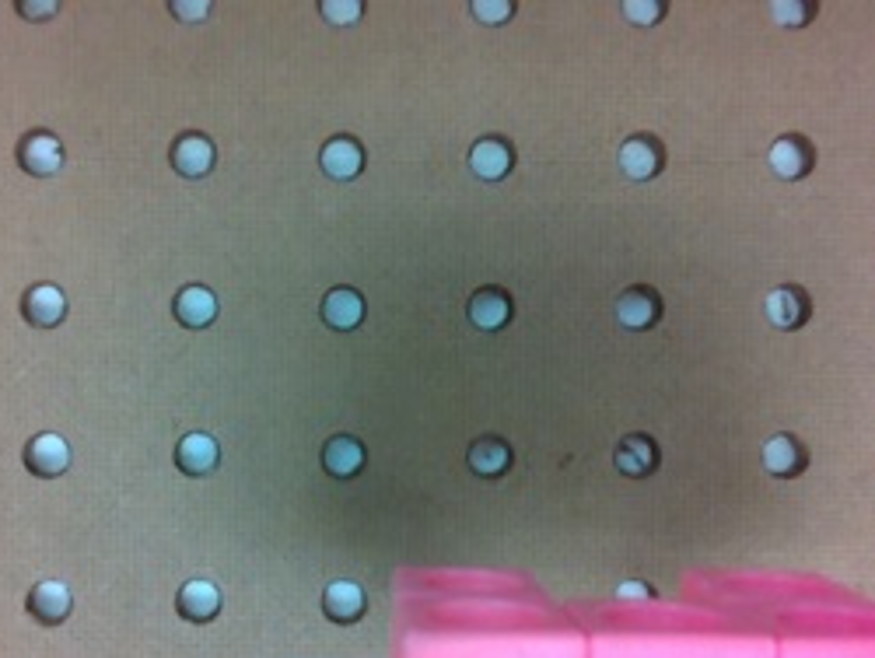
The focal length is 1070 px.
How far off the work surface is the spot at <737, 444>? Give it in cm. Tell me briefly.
It's 0.0 cm up.
